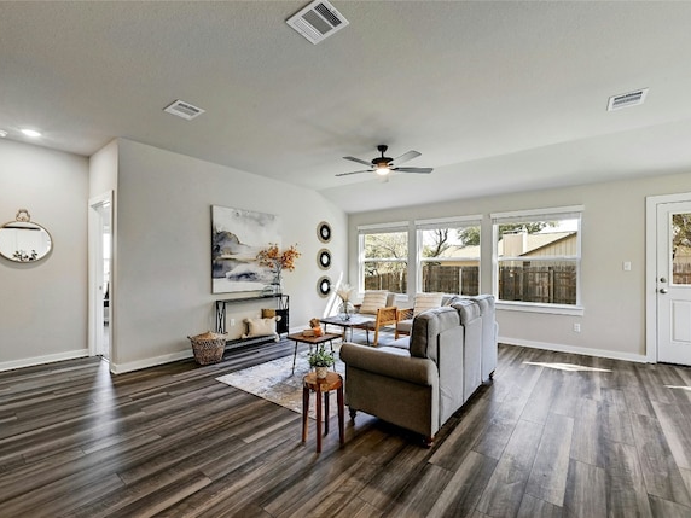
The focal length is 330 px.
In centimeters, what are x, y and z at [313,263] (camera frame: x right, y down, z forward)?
(-65, 10, 656)

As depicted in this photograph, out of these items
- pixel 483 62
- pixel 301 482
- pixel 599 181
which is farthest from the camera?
pixel 599 181

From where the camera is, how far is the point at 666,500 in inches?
73.4

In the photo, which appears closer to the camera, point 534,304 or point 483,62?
point 483,62

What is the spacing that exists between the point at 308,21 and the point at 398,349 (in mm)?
2452

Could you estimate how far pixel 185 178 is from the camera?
453 cm

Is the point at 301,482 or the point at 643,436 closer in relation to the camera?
the point at 301,482

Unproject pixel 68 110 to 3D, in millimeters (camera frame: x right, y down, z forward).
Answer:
(-2733, -1464, 3196)

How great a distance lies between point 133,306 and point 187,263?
0.86 meters

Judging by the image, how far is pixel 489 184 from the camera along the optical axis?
5.24 m

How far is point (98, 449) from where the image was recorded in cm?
233

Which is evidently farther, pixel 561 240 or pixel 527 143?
pixel 561 240

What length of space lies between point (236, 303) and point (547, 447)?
14.0 ft

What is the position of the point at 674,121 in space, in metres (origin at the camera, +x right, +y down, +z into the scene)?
(3.43, -1.43, 3.40)

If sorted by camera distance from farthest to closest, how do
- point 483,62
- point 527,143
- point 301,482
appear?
point 527,143 → point 483,62 → point 301,482

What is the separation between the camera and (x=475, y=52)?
2.28 m

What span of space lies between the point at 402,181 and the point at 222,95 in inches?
138

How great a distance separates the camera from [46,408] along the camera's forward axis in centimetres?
297

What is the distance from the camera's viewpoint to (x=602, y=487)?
1979mm

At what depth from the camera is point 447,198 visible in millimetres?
6019

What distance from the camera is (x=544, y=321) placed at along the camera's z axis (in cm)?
513

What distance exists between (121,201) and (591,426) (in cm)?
532

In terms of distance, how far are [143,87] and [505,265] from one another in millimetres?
5490
